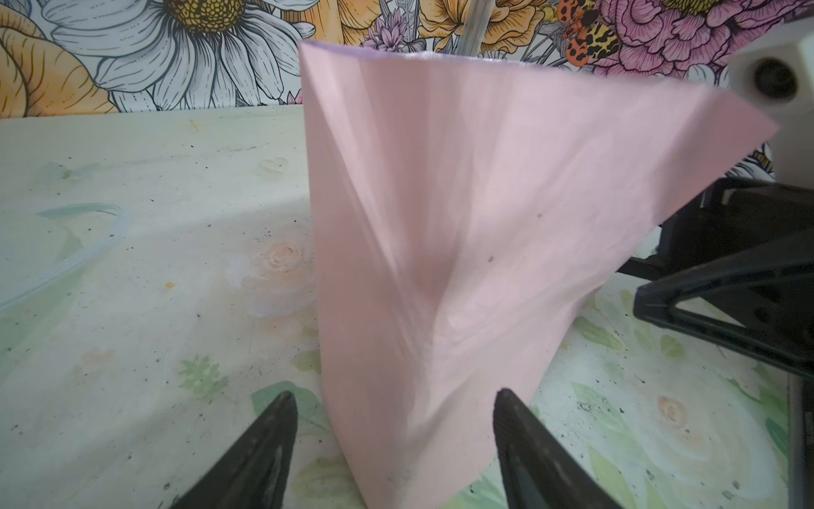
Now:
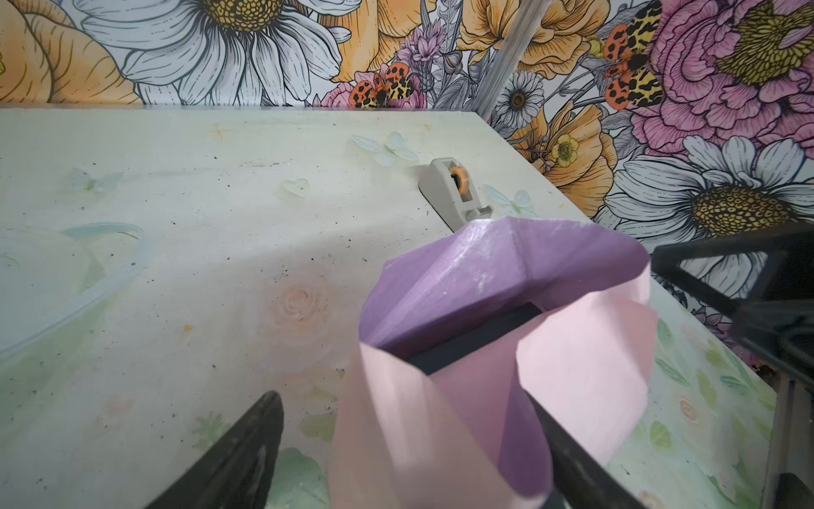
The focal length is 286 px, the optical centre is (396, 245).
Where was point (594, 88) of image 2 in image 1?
[555, 51]
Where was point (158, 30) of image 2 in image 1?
[127, 36]
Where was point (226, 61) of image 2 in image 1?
[196, 63]
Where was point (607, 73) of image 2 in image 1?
[564, 35]
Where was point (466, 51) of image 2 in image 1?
[429, 39]
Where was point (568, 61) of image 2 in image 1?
[526, 32]
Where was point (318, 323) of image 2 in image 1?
[305, 273]
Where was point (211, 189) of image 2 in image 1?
[189, 171]
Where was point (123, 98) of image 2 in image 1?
[99, 107]
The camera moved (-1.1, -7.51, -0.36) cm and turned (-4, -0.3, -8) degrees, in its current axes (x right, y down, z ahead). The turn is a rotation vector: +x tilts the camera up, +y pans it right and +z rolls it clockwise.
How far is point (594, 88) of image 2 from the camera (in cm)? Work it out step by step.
In image 1: (555, 51)
Lens distortion: small, but non-square pixels can throw off triangulation
Estimated depth ≈ 57.7 cm
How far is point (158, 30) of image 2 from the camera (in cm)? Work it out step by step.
In image 1: (127, 36)
Lens distortion: small, but non-square pixels can throw off triangulation
Estimated depth ≈ 35.8 cm
